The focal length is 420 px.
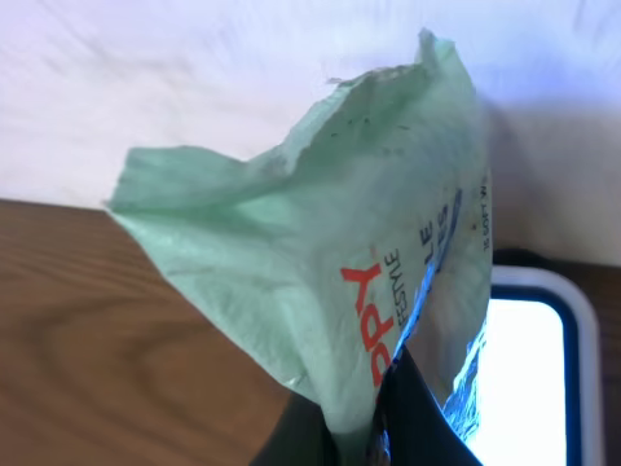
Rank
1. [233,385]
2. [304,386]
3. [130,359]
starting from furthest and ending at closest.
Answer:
[130,359] → [233,385] → [304,386]

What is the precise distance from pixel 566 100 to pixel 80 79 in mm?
235

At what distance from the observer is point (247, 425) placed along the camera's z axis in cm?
24.8

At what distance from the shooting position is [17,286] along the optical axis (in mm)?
346

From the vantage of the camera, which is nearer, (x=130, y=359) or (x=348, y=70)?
(x=348, y=70)

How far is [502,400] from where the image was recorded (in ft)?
0.492

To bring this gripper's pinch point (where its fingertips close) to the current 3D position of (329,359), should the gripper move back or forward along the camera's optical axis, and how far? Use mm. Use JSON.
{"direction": "back", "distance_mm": 30}

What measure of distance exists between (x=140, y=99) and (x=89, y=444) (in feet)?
0.678

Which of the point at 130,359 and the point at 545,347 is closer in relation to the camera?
the point at 545,347

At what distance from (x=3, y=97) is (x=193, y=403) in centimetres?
21.6

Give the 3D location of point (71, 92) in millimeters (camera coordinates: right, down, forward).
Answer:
(-131, -77, 242)

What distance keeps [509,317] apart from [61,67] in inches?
9.78

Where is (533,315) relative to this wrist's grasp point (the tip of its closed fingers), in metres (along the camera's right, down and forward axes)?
(0.080, -0.002, 0.063)

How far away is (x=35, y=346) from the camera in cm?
31.3

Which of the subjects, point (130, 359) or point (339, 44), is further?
point (130, 359)

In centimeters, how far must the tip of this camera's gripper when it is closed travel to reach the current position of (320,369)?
3.2

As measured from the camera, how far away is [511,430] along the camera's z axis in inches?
5.78

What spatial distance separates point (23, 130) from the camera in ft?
0.956

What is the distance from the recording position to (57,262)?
35.1 centimetres

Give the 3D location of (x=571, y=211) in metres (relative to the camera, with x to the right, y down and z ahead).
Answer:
(0.138, -0.011, 0.209)

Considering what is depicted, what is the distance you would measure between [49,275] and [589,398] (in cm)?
36.5

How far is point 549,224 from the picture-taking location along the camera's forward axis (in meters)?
0.222

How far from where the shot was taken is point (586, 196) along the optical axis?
0.196 metres

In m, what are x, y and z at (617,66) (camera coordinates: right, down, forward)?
(0.109, -0.059, 0.138)

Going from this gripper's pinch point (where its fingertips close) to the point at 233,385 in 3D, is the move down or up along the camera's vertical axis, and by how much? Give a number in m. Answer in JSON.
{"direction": "down", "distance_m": 0.059}

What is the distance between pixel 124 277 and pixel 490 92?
0.922ft

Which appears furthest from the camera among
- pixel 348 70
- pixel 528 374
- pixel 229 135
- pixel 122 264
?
pixel 122 264
